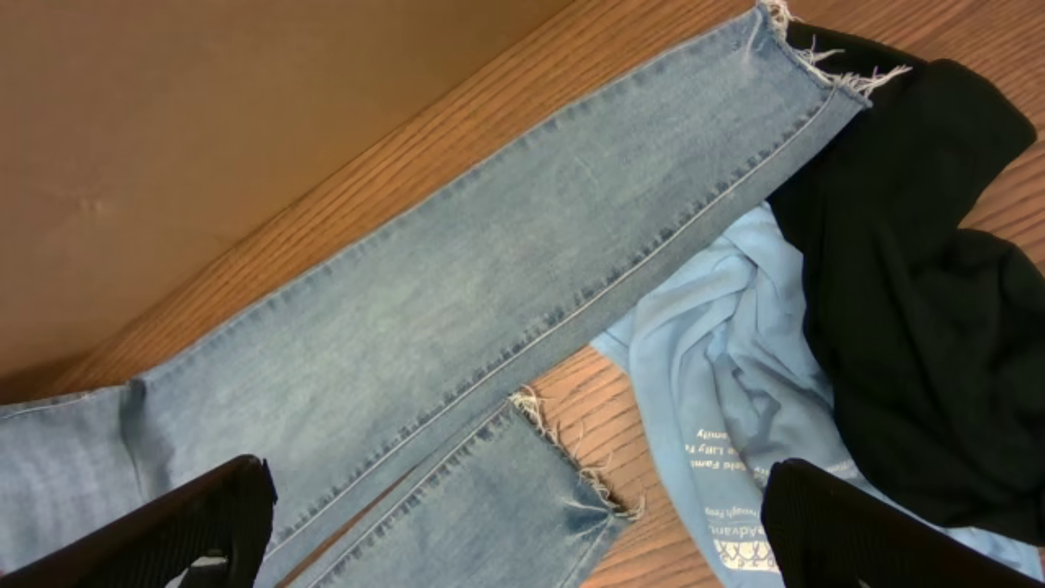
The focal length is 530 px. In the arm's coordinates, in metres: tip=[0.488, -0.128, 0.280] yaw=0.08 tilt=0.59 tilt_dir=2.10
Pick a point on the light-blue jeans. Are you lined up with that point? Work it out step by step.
Light-blue jeans: at (353, 381)
Going straight down, the gripper lands at: (633, 383)
Error right in the image ≈ -0.229 m
Error up in the image ≈ -0.007 m
Image right, in the arm's axes = (cos(yaw), sin(yaw)) = (cos(0.08), sin(0.08)) = (0.997, 0.080)
Image up, in the arm's axes = (-sin(yaw), cos(yaw)) = (-0.080, 0.997)
Move = error right × image right + error up × image up = -0.229 × (0.997, 0.080) + (-0.007) × (-0.080, 0.997) = (-0.228, -0.025) m
Goal = tip + move = (0.488, -0.128) + (-0.228, -0.025) = (0.260, -0.153) m
Length of the move = √((-0.228)² + (-0.025)²) = 0.229 m
Lined up (within 0.02 m)? 0.229 ≥ 0.02, so no
